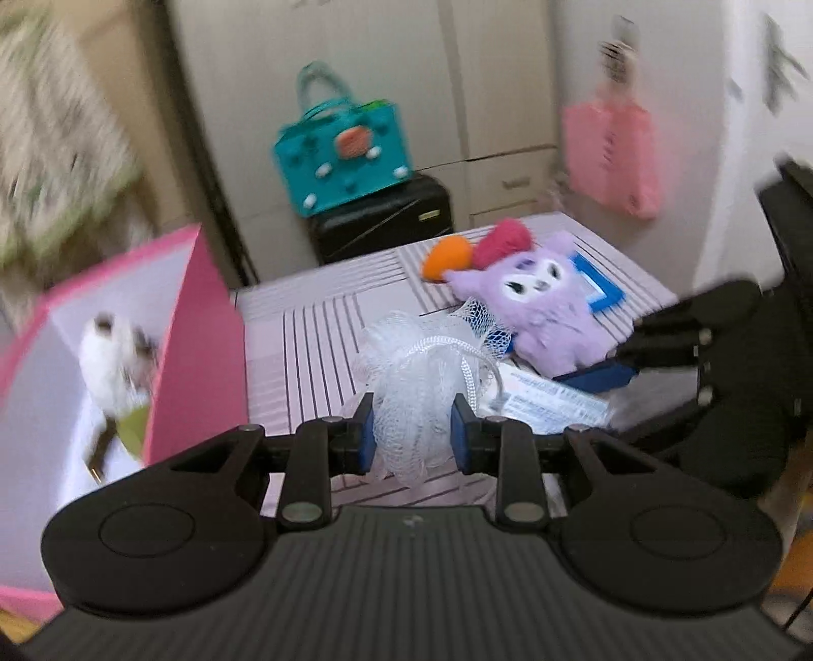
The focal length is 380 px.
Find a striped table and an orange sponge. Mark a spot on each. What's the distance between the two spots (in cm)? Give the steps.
Striped table: at (315, 346), depth ≈ 31.3 cm
Orange sponge: at (447, 253), depth ≈ 34.2 cm
Gap in the image plane ≈ 14.0 cm
Depth gap = 34.2 - 31.3 = 2.9 cm
Straight-line distance = √(gap in the image plane² + depth gap²) = √(14.0² + 2.9²) = 14.3 cm
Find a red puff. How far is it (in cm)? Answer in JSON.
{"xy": [501, 238], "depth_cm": 32.1}
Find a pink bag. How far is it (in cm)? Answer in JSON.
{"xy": [610, 152], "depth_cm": 80.6}
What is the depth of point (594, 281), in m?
0.30
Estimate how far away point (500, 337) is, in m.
0.26
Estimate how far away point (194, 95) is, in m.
0.74
